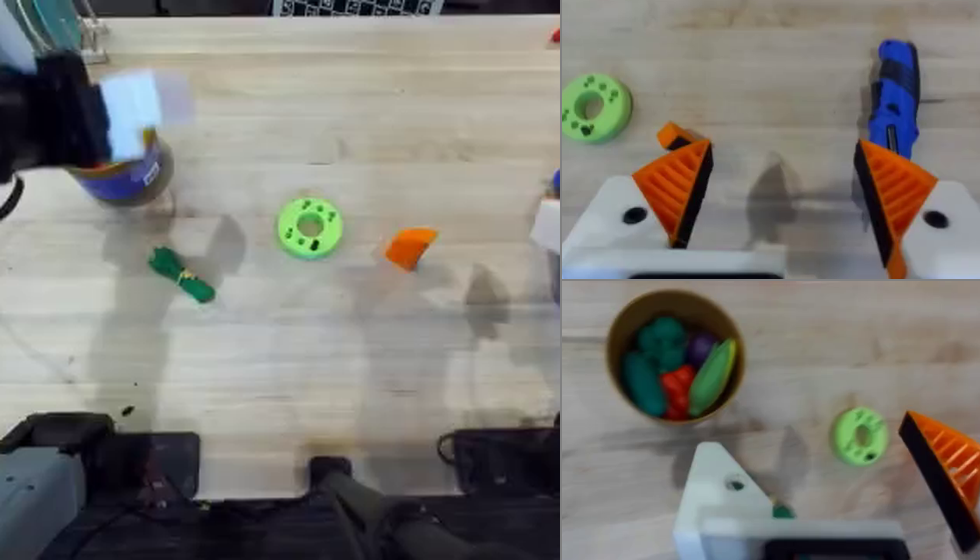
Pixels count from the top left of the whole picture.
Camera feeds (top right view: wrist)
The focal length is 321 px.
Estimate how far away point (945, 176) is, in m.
0.371
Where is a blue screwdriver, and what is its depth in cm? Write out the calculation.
Location: (896, 98)
Opposite edges: (871, 97), (919, 100)
Size in the image = sqrt((919 - 871)^2 + (100 - 97)^2) = 48 px
Actual size: about 5.2 cm
Depth = focal length * actual size / size in the image = 321 * 5.2 / 48 = 34.8 cm
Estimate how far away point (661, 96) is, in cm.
41.2
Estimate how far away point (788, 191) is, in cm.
37.8
